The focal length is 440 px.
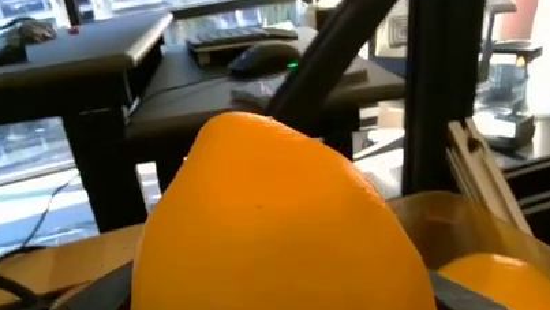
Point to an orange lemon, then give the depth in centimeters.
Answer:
(281,269), 6.6 centimeters

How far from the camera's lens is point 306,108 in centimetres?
25.6

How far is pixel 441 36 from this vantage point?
26.9 centimetres

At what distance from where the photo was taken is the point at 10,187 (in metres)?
2.240

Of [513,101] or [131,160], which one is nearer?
[131,160]

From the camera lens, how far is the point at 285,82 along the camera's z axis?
0.865ft

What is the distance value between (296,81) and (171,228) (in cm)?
18.9

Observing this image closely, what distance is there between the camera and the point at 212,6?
9.878ft

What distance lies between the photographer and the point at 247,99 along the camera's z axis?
0.542 metres

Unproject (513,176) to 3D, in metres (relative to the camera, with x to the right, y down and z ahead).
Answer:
(0.209, 0.020, 0.406)

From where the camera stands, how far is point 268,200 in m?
0.072

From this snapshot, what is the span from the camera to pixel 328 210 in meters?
0.073

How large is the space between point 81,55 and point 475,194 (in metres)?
0.456

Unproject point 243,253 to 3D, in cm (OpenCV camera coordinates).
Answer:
(-0.5, 1.5, 6.7)

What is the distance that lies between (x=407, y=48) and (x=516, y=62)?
258.0cm

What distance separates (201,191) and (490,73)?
278.2cm

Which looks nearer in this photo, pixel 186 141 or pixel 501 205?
pixel 501 205

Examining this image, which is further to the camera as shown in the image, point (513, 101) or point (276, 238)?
point (513, 101)
